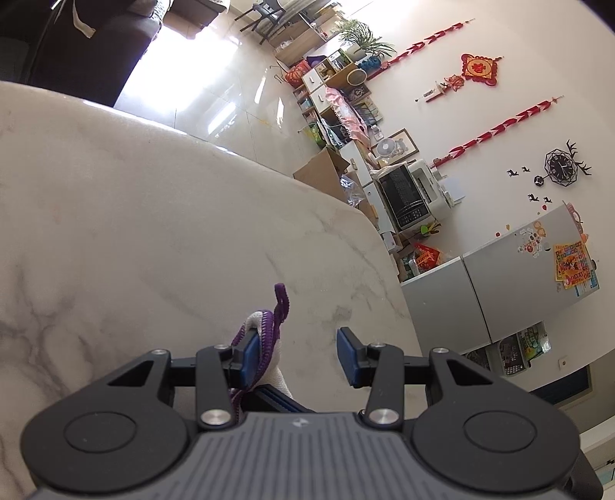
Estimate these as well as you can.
Q: Using depth, how far is the spot at pixel column 325, row 114 from the purple hem @ column 269, row 331?
A: Approx. 2844 mm.
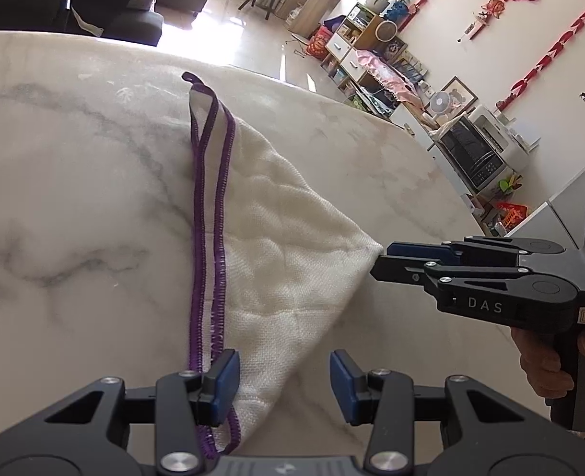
Q: Using depth, how far is the white towel @ column 280, row 234 from the spot at pixel column 242, row 147?
A: Approx. 71 mm.
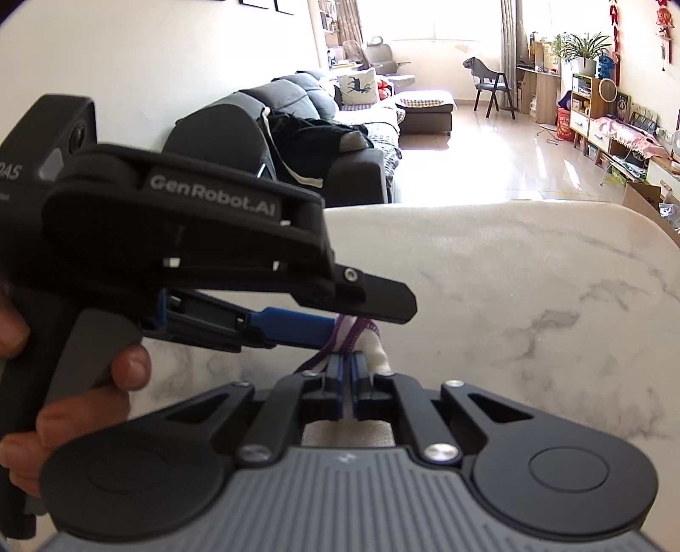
Q: Using depth, how far is the marble bench @ column 531, row 263 from the spot at pixel column 387, row 44?
A: Approx. 4638 mm.
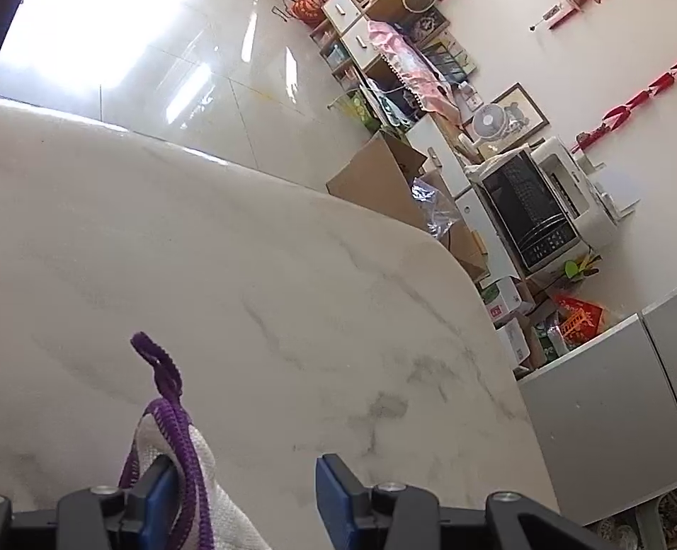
Q: Using depth, how far is the spot at pixel column 600, row 386 from the spot at pixel column 205, row 134?
A: Approx. 1513 mm.
